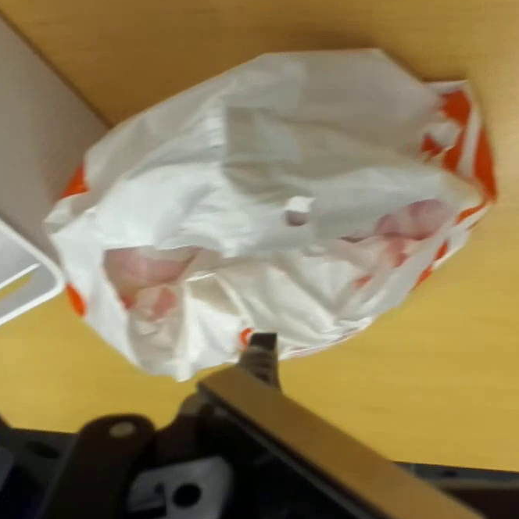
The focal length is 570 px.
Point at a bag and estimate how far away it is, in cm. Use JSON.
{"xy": [275, 201], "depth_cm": 35.4}
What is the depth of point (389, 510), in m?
0.079
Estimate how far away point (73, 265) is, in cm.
41.6
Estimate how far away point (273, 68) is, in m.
0.381
